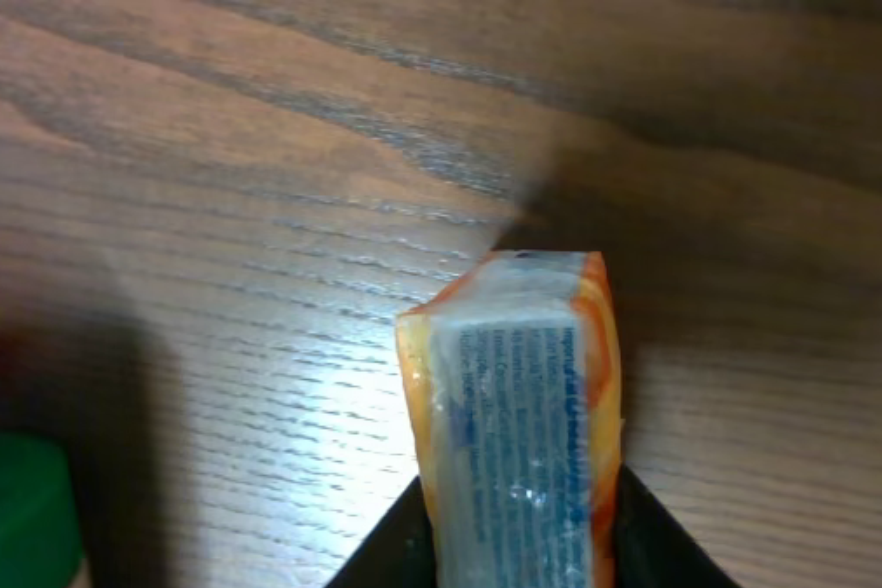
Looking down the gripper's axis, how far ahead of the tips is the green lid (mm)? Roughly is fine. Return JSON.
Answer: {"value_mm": 12}
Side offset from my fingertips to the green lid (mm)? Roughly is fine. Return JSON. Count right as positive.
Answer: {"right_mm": -98}
